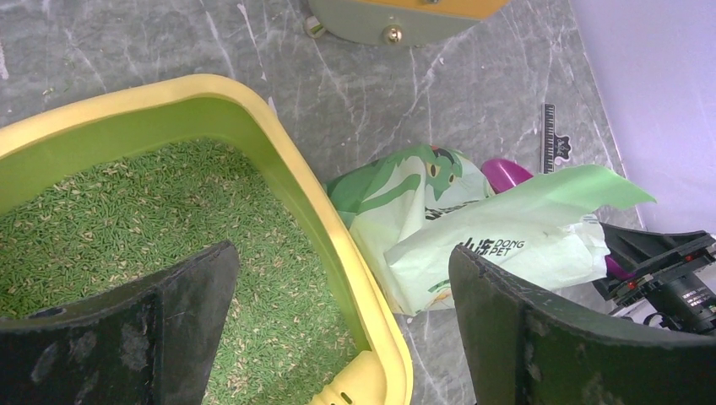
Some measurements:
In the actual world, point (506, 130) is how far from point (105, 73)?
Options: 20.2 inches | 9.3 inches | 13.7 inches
20.2 inches
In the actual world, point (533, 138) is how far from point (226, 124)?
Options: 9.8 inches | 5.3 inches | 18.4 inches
18.4 inches
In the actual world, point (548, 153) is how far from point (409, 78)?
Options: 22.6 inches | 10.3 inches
10.3 inches
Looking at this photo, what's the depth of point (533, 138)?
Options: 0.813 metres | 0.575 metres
0.575 metres
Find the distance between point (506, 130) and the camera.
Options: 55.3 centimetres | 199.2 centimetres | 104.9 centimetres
55.3 centimetres
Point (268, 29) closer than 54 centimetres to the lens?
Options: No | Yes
Yes
